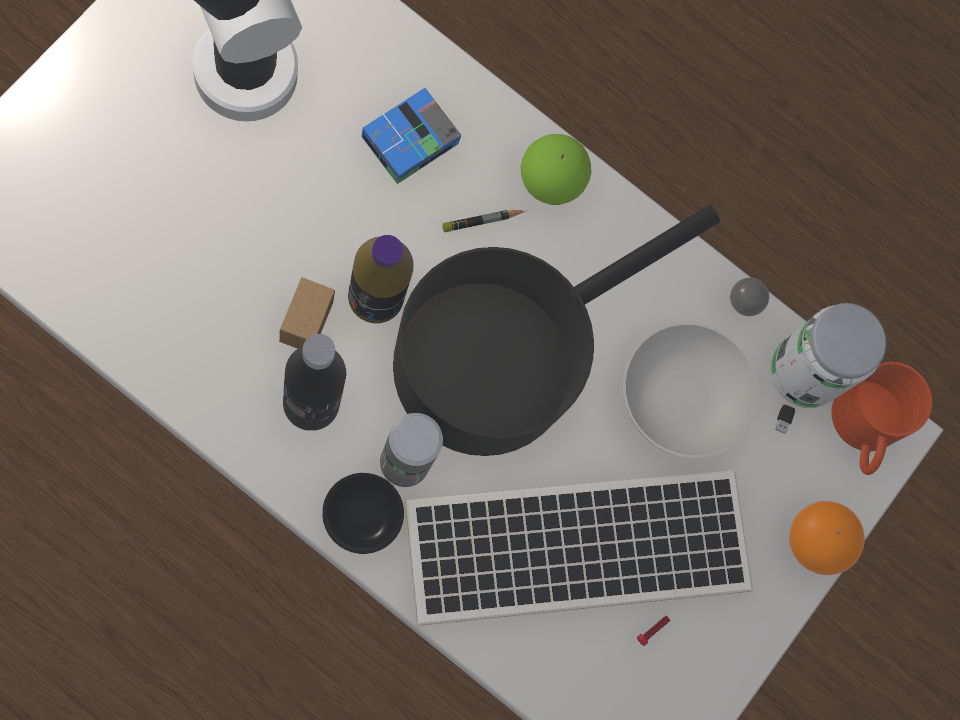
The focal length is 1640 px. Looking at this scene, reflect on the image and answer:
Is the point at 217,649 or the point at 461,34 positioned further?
the point at 461,34

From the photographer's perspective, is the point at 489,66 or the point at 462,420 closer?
the point at 462,420

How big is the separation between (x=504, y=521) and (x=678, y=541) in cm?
18.7

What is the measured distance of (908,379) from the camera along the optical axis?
5.786 ft

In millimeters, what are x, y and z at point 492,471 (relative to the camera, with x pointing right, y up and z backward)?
(13, -119, -1742)

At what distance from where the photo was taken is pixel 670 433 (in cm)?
177.1

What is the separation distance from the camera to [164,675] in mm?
2523

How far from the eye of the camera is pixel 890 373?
1.774 m

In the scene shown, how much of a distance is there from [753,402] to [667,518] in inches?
6.13

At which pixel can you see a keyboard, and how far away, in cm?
(576, 547), 171.7 cm

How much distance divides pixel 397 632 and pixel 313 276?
3.184 ft

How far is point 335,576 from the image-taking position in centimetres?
259.4

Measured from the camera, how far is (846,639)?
8.785 feet

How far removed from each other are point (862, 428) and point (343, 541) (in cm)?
56.3

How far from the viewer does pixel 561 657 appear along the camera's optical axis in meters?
1.704

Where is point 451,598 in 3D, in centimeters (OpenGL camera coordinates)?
(-2.9, -24.6, -168.7)

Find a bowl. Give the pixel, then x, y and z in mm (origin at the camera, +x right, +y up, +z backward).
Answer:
[363, 513], at (-122, -160, -1709)

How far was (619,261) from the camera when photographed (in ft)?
5.540
